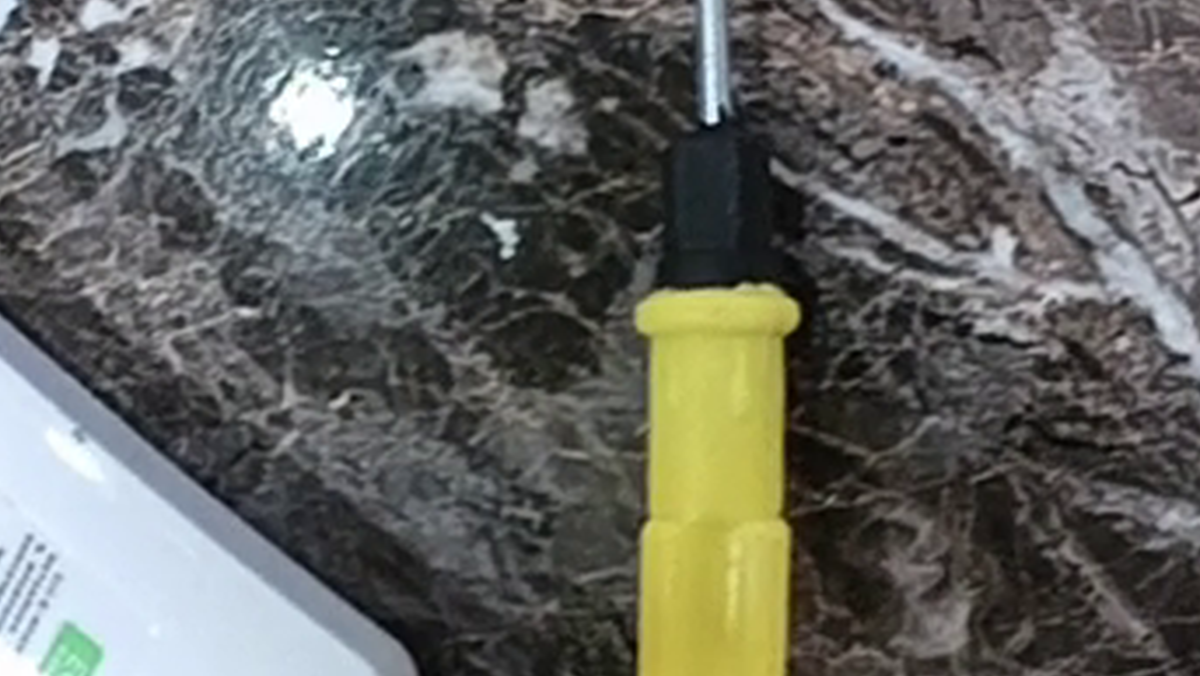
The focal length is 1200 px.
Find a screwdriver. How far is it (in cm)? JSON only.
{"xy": [722, 316], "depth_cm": 12.9}
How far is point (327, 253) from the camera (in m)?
0.15
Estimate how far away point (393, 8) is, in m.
0.16
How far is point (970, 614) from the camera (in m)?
0.14
